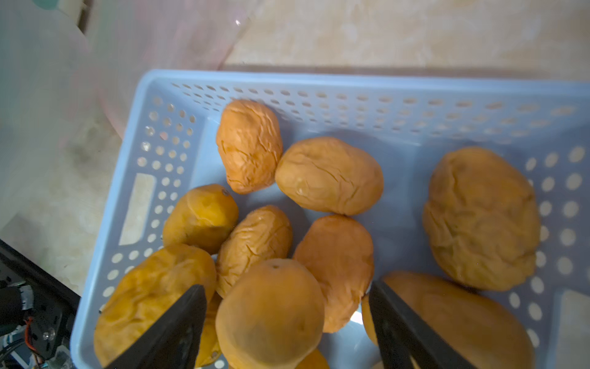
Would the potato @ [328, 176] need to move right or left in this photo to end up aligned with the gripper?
left
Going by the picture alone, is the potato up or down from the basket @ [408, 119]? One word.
down
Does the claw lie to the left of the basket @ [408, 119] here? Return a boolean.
true
